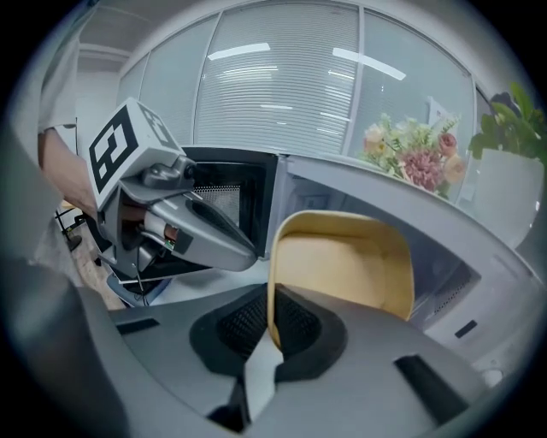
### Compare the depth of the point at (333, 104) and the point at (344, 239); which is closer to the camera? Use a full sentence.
Between the point at (344, 239) and the point at (333, 104), the nearer to the camera turns out to be the point at (344, 239).

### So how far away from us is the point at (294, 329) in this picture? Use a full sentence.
The camera is separated from the point at (294, 329) by 5.8 centimetres.

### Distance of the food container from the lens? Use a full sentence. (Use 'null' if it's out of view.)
Seen from the camera, the food container lies at a depth of 12.9 centimetres.

